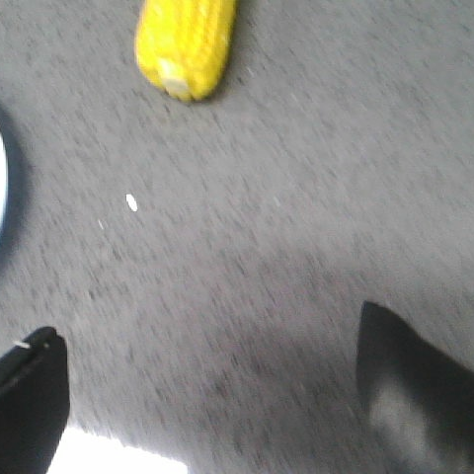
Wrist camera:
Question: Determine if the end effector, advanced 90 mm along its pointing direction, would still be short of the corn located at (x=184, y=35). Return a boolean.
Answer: True

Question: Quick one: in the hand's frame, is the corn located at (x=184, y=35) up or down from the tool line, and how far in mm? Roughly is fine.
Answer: 75 mm up.

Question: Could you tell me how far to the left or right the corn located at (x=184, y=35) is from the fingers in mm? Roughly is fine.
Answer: 17 mm to the left.

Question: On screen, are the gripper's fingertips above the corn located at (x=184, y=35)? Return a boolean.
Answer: False.

